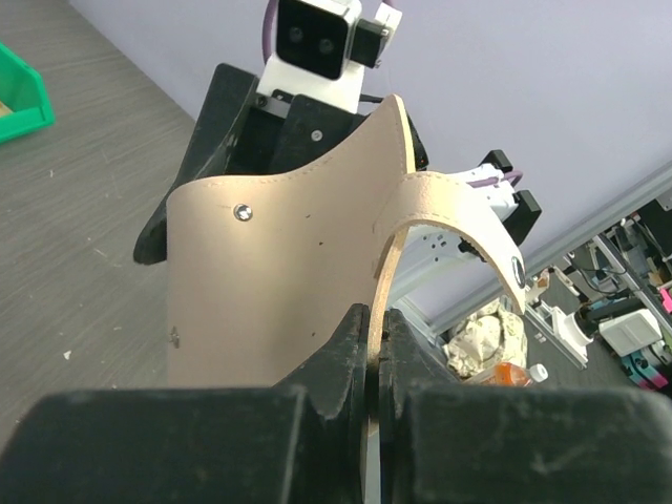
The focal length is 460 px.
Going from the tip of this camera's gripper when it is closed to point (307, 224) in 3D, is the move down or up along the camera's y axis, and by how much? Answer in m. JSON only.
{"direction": "up", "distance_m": 0.029}

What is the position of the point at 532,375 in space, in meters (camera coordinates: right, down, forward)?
(0.376, 0.236, 0.831)

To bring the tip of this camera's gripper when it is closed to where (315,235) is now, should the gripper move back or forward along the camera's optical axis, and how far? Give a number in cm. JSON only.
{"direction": "forward", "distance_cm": 2.3}

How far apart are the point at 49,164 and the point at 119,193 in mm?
93

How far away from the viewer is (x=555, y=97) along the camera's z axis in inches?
28.42

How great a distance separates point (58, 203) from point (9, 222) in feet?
0.220

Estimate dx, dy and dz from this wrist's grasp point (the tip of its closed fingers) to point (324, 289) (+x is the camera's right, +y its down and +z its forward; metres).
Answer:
(-0.016, -0.005, 0.017)

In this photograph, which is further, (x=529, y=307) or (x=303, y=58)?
(x=529, y=307)

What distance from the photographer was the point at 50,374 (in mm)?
523

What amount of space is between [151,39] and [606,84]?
2.716 feet

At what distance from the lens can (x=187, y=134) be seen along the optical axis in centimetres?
89.5

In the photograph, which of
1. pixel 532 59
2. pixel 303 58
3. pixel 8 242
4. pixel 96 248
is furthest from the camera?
pixel 532 59

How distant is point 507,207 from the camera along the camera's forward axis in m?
0.480

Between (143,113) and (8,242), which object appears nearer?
(8,242)

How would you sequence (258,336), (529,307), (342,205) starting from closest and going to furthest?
(342,205), (258,336), (529,307)

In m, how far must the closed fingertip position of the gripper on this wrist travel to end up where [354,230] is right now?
0.027

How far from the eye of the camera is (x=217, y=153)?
0.235 meters

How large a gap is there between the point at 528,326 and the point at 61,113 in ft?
4.203

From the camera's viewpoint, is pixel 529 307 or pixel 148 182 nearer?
pixel 148 182

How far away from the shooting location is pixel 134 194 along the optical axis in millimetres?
735

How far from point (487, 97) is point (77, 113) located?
2.201 feet

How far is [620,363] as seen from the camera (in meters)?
4.092

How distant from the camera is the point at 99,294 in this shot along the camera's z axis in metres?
0.610

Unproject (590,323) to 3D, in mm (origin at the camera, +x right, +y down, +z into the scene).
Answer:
(832, 235, 1405)

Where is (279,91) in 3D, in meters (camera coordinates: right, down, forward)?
(-0.032, -0.093, 0.269)

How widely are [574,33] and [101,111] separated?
0.776 m

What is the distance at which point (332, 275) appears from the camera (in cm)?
16.3
